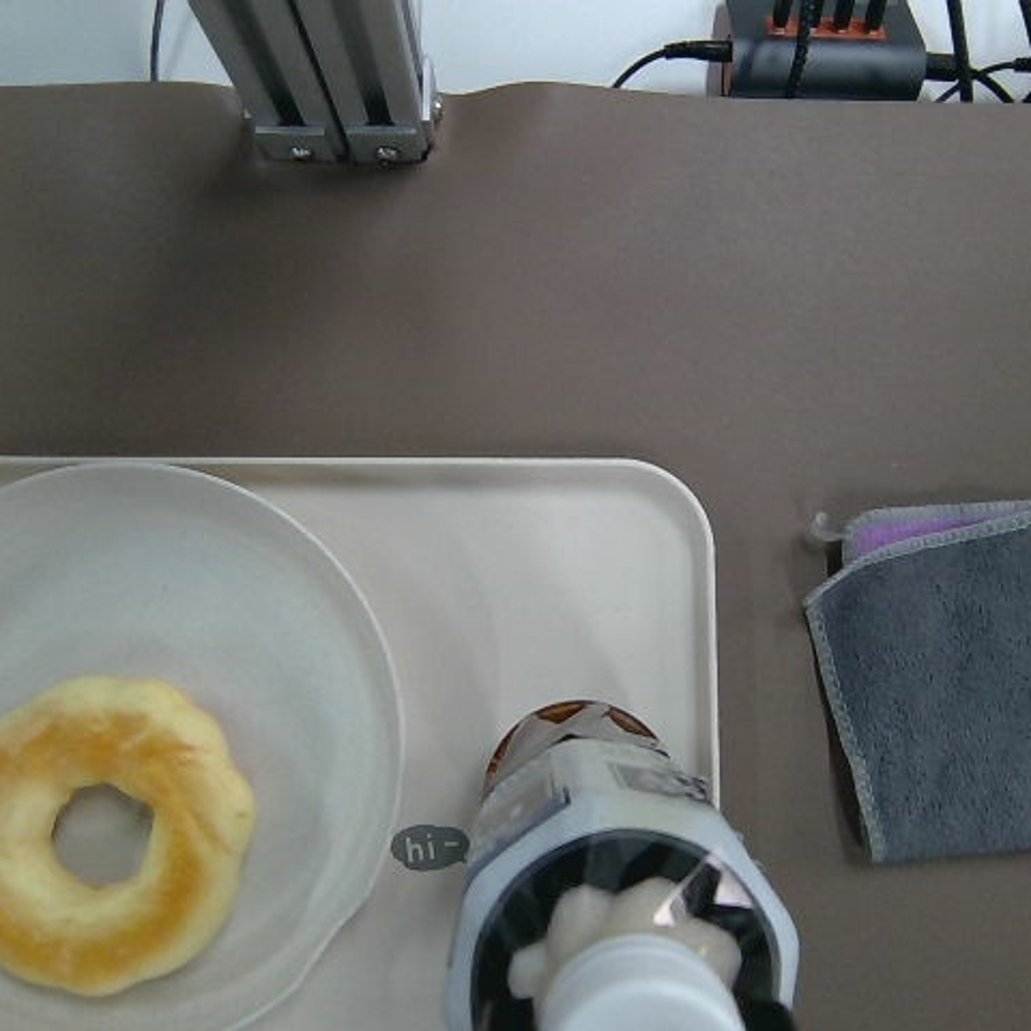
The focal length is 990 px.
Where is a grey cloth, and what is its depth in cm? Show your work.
Pixel: (993, 639)
Opposite edges: (978, 506), (1022, 848)
Apparent size = sqrt((1022 - 978)^2 + (848 - 506)^2) = 345 px
Real size ≈ 12.4 cm
Distance = focal length * real size / apparent size = 990 * 12.4 / 345 = 35.6 cm
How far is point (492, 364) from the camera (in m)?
0.384
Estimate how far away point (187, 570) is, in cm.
36.7
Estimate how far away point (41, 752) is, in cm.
33.3
